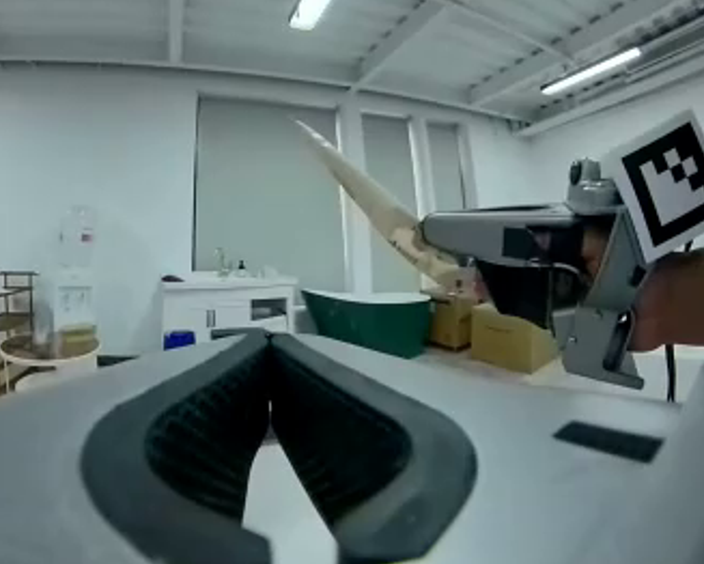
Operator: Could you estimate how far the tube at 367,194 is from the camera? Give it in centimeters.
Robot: The tube at 367,194 sits about 26.1 cm away.
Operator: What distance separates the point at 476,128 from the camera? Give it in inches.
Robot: Estimated at 170.6 in.
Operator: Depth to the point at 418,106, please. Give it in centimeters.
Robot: It's about 387.0 cm away.
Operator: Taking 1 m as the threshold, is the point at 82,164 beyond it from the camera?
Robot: yes
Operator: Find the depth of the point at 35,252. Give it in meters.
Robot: It's 1.966 m away.
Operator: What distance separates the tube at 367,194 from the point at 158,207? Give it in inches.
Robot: Estimated: 112.4 in.
